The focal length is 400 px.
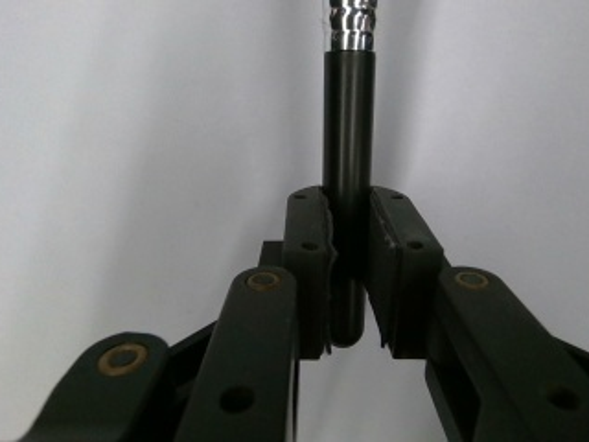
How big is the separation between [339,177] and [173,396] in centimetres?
5.3

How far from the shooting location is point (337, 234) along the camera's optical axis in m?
0.092

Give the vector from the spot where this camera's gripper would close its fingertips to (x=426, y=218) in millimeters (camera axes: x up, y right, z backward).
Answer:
(3, 25, -15)

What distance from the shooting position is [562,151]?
122 millimetres

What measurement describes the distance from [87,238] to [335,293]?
0.279 feet

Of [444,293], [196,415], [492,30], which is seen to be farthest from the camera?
[492,30]

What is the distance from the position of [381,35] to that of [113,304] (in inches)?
4.75

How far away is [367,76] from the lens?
0.265 ft

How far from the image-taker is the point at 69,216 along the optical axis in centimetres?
13.1

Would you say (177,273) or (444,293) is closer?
(444,293)

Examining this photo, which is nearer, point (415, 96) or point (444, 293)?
point (444, 293)

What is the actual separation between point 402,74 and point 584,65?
58 mm

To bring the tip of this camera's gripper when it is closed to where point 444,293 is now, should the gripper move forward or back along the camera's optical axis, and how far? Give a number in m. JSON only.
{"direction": "back", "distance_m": 0.043}

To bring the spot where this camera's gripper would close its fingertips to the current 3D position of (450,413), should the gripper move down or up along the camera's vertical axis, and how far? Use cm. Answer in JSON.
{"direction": "down", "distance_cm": 3.1}

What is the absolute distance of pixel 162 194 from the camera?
0.129 metres

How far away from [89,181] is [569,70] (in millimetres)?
155

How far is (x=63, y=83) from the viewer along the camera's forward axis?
128 mm

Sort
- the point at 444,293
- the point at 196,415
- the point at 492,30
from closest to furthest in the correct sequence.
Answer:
1. the point at 196,415
2. the point at 444,293
3. the point at 492,30

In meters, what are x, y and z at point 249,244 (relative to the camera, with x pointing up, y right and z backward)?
(-0.007, -0.014, -0.129)

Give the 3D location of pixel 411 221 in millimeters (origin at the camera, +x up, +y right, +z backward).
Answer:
(0, 24, -81)

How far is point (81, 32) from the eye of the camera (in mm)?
126

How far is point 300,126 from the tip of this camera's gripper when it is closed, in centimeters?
3.8

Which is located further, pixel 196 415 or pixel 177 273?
pixel 177 273

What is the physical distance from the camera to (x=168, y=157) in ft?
0.420

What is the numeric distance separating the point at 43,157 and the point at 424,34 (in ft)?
0.411

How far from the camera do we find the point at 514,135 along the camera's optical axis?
122 millimetres

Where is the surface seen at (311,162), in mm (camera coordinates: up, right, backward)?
(18, 6, -126)
